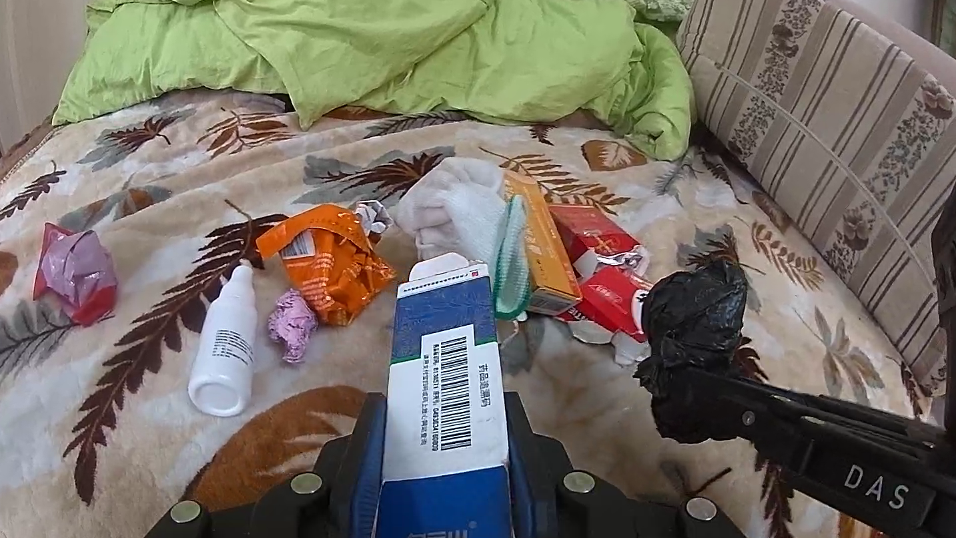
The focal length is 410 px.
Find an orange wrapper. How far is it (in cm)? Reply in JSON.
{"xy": [331, 268], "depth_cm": 20.8}
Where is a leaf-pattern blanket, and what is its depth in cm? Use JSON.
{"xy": [111, 454], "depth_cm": 13.4}
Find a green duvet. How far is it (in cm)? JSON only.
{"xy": [377, 28], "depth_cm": 43.4}
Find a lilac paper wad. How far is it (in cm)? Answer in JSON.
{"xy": [291, 324], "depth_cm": 20.3}
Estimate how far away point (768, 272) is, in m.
0.37
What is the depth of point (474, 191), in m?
0.21
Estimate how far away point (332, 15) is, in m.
0.41
